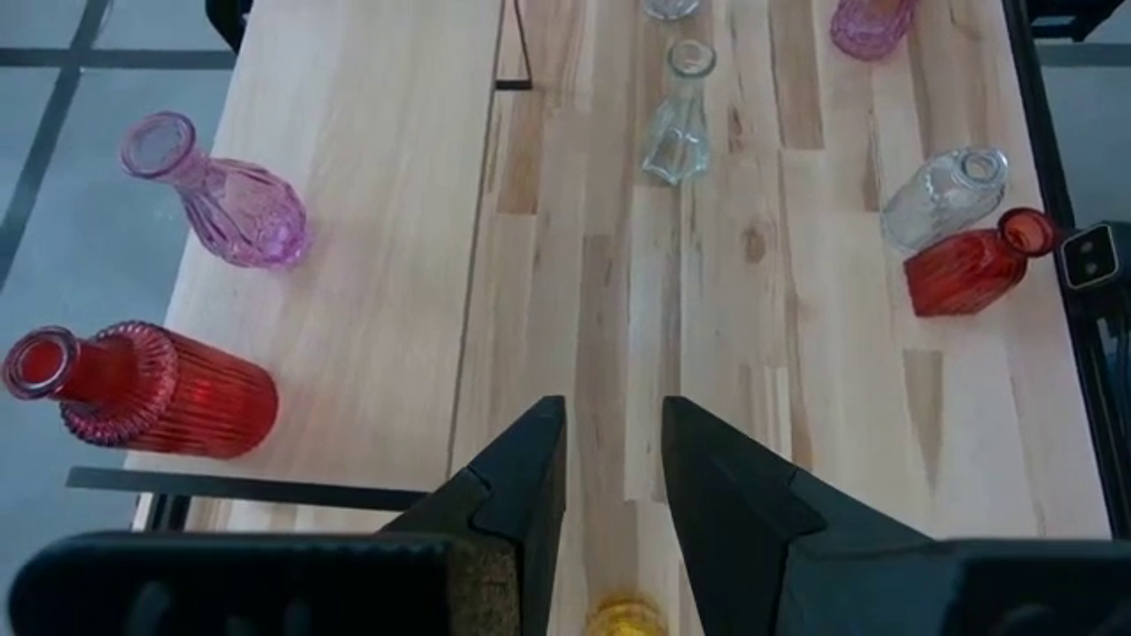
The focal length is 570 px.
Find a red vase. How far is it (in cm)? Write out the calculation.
Location: (964, 272)
Edges: (913, 299), (1054, 229)
Span in the image = √((1054 − 913)² + (299 − 229)²) = 157 px
Real span ≈ 11.1 cm
Distance = focal length × real span / span in the image = 570 × 11.1 / 157 = 40.3 cm
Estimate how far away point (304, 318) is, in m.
0.360
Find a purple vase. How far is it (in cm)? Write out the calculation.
Location: (244, 211)
Edges: (126, 137), (304, 253)
Span in the image = √((304 − 126)² + (253 − 137)²) = 212 px
Real span ≈ 11.1 cm
Distance = focal length × real span / span in the image = 570 × 11.1 / 212 = 29.8 cm
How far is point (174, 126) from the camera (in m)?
0.274
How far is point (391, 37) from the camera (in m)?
0.421
